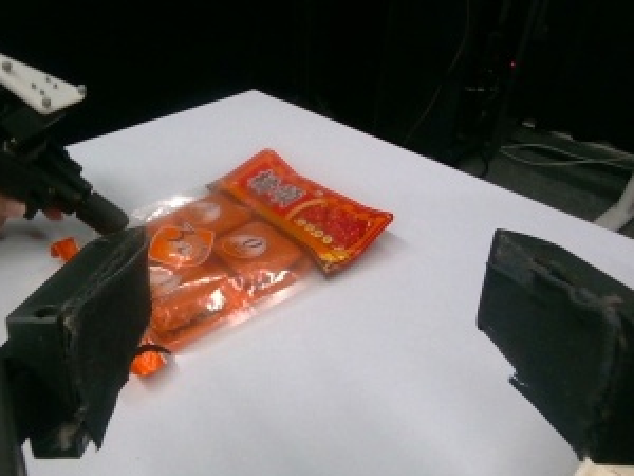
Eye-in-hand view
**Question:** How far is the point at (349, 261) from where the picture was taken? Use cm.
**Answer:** 39

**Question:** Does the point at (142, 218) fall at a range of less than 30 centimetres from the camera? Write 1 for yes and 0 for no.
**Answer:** 0

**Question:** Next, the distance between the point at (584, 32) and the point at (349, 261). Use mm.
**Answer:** 1988

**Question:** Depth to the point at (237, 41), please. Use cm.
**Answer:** 147

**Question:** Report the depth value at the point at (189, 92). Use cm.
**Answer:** 141

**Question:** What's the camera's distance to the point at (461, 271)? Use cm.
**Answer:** 40

